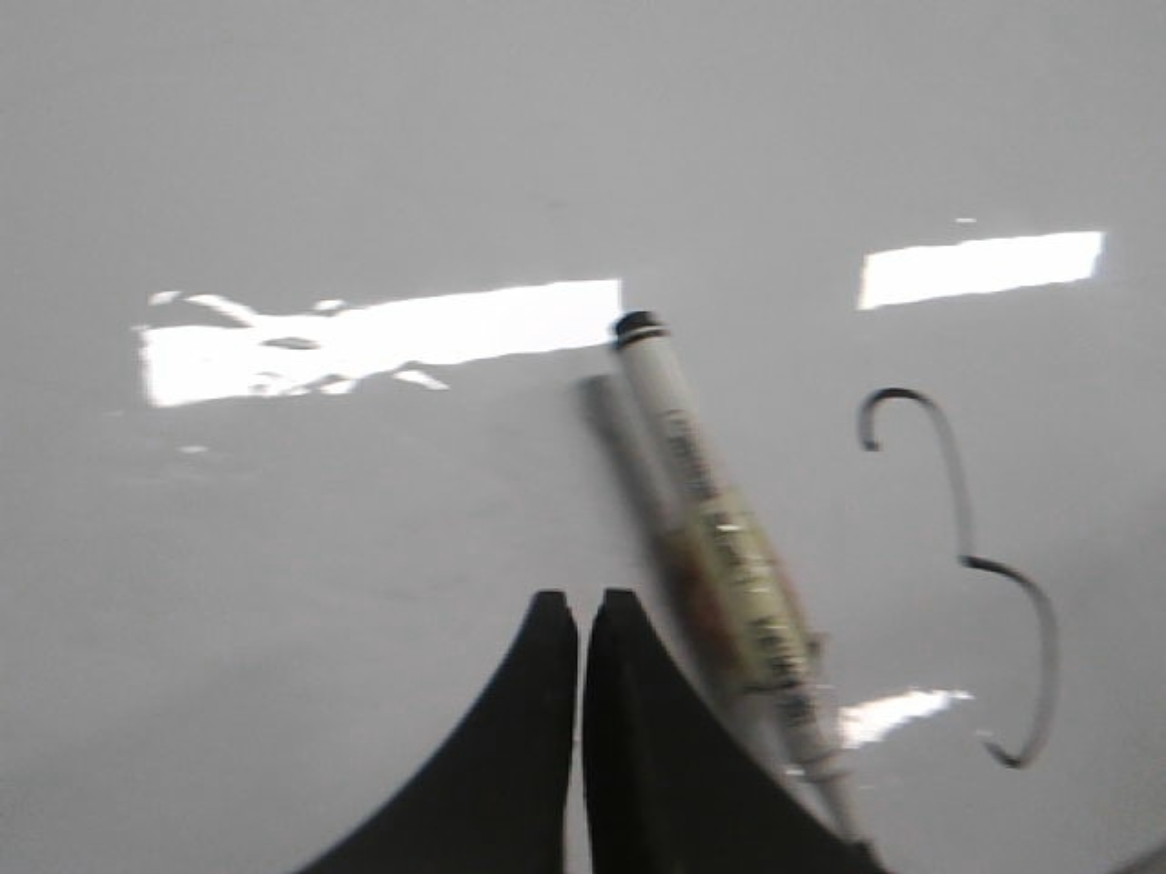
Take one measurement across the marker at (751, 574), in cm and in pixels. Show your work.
True size ≈ 1.8 cm
Edge pixels: (710, 590), (780, 564)
Size in pixels = √((780 - 710)² + (590 - 564)²) = 75 px
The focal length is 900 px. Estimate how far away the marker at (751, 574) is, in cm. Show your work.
Depth = focal length · true size / size in pixels = 900 · 1.8 / 75 = 21.6 cm
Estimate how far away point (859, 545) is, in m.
0.24
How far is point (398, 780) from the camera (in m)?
0.18
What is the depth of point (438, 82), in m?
0.25
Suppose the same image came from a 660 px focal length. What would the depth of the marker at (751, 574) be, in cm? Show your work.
Depth = focal length · true size / size in pixels = 660 · 1.8 / 75 = 15.8 cm
